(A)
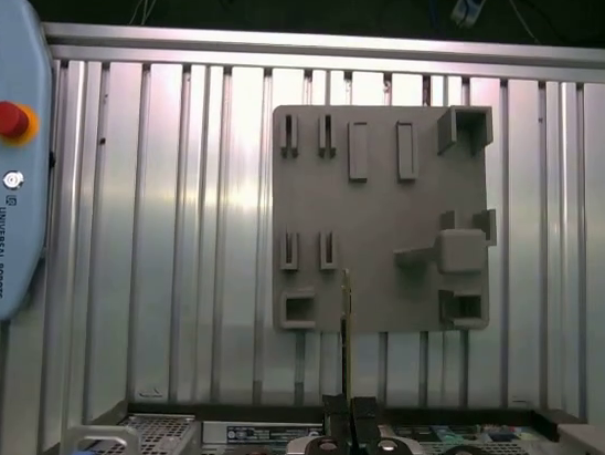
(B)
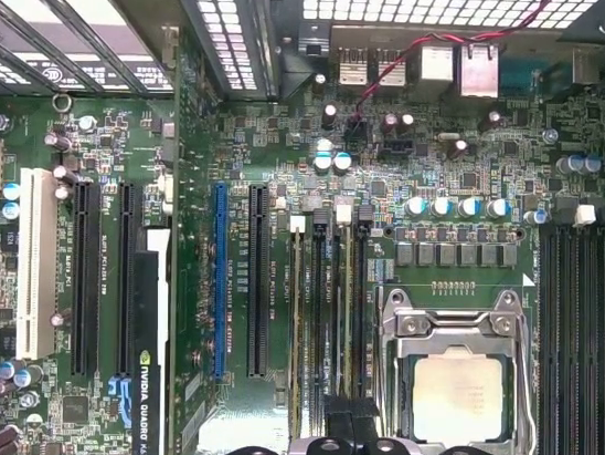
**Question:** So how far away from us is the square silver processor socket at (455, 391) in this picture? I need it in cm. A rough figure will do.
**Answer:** The square silver processor socket at (455, 391) sits 20 centimeters from the camera.

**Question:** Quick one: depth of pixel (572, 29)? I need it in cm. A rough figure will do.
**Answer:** Pixel (572, 29) sits 18 centimeters from the camera.

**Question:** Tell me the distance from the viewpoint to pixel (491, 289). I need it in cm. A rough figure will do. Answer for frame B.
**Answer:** The distance between the lens and pixel (491, 289) is 21 centimeters.

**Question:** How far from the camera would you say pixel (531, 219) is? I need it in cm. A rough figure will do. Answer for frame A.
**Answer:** Looking through the camera, pixel (531, 219) is about 43 centimeters away.

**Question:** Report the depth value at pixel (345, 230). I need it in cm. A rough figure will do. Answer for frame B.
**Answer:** From where the picture was taken, pixel (345, 230) is about 21 centimeters away.

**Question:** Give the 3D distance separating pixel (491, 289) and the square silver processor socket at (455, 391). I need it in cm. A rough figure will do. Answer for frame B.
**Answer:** A straight line from pixel (491, 289) to the square silver processor socket at (455, 391) would be 5 centimeters long.

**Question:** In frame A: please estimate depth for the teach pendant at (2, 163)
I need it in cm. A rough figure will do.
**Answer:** The distance from the camera to the teach pendant at (2, 163) comes out to 40 centimeters.

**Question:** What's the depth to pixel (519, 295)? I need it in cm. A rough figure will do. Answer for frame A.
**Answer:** Pixel (519, 295) is at a depth of 42 centimeters.

